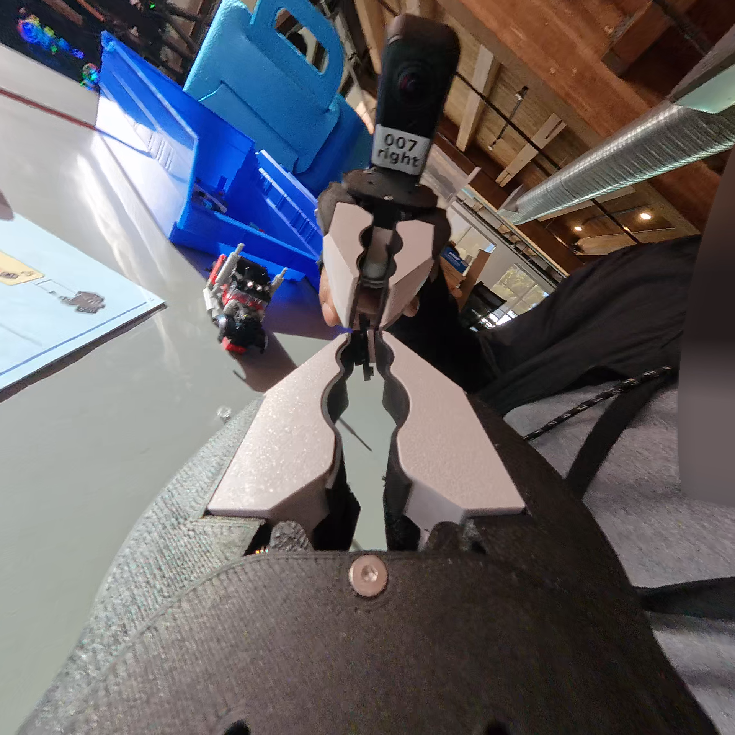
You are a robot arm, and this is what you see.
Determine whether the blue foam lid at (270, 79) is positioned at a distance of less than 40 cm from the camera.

no

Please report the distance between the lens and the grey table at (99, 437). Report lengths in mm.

roughly 143 mm

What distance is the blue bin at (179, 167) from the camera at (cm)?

roughly 28.9 cm

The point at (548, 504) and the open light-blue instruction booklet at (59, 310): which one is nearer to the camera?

the point at (548, 504)

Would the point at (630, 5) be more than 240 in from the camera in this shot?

no

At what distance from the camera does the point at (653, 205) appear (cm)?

roughly 323.7 cm

